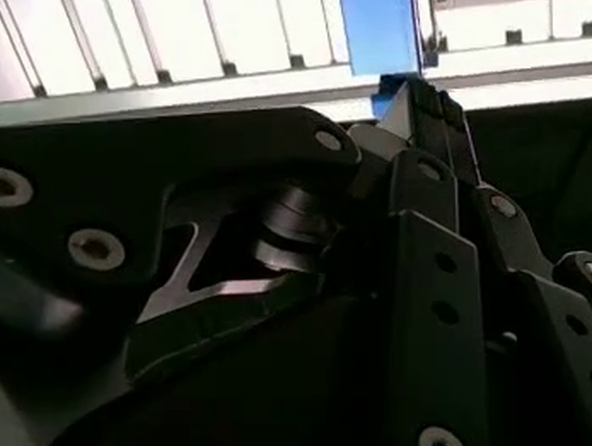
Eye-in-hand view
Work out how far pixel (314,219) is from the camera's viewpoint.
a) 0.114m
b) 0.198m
a
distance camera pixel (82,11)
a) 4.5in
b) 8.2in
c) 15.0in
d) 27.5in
c
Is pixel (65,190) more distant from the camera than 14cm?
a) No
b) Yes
a
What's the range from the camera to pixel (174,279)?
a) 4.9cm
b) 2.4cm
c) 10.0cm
c
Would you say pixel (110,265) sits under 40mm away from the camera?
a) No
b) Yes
a
